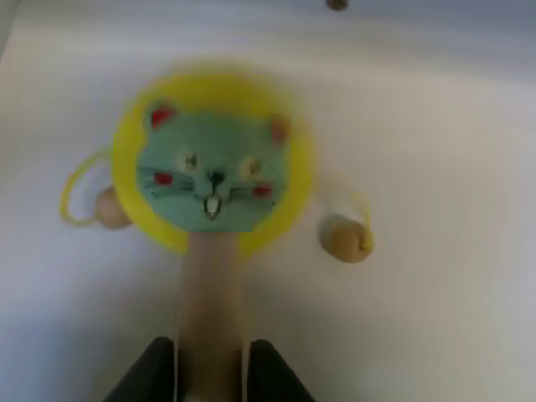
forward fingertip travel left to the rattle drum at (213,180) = 2 centimetres
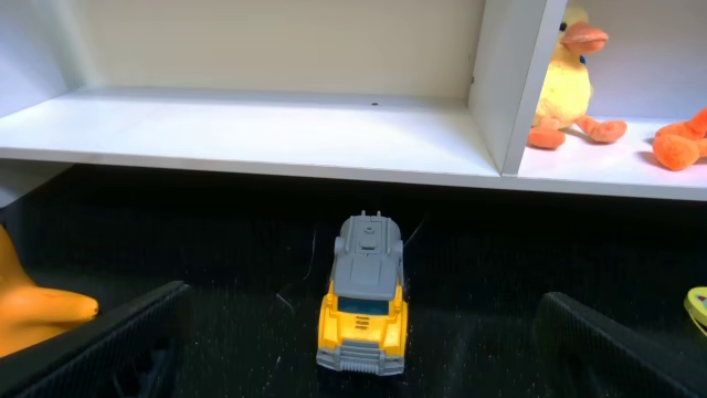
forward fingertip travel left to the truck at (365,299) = 10 centimetres
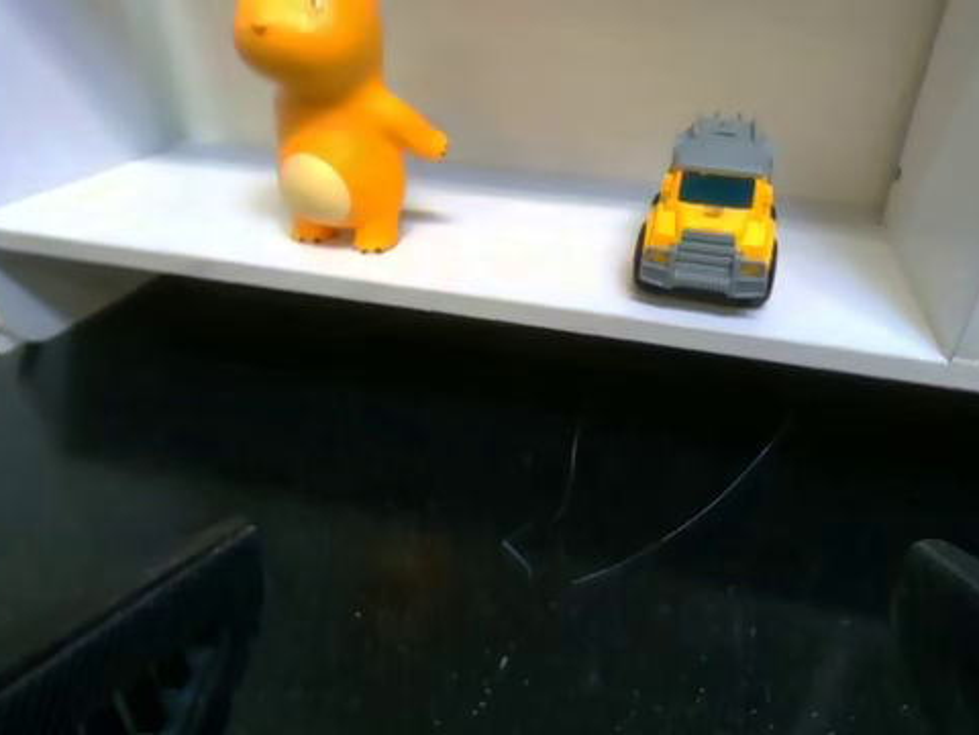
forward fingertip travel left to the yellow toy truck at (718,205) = 22 centimetres
